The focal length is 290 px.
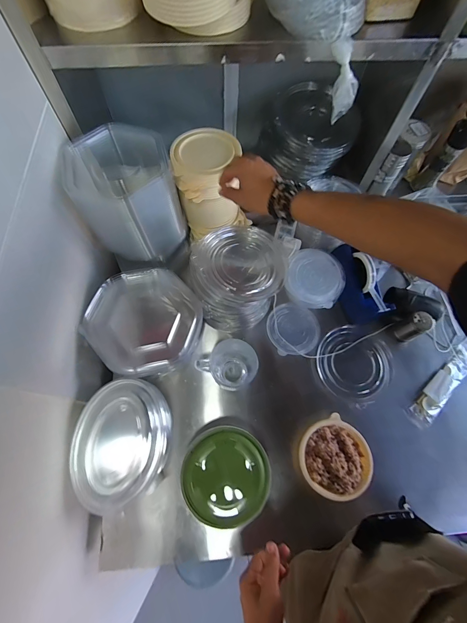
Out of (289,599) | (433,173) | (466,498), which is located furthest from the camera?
(433,173)

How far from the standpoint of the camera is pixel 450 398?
687 millimetres

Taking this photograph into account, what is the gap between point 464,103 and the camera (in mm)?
753

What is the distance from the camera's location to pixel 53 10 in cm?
46.4

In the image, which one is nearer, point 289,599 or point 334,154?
point 289,599

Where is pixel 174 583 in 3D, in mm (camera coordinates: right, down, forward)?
(-304, 1406, 1487)

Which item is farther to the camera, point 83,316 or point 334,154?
point 334,154

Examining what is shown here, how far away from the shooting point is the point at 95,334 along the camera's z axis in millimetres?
607

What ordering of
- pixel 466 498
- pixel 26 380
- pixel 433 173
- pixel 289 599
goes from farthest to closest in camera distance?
1. pixel 433 173
2. pixel 466 498
3. pixel 289 599
4. pixel 26 380

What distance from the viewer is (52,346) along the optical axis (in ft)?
1.70

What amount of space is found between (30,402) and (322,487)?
55.8cm

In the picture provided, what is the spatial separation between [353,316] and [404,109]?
0.47 m

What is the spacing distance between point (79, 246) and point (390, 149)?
753 mm

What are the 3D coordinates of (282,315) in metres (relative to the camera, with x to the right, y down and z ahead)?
(0.126, 0.010, 0.735)

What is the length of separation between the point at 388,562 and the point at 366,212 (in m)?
0.48

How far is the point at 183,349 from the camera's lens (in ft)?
2.04

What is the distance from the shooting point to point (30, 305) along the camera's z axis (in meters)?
0.48

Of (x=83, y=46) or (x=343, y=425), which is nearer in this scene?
(x=83, y=46)

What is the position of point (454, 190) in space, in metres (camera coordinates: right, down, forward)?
(0.699, -0.381, 0.908)

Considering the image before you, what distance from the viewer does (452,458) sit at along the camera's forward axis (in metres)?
0.67

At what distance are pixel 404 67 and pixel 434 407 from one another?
2.505ft

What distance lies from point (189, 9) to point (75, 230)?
0.43 metres

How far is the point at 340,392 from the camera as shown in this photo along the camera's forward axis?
712 millimetres
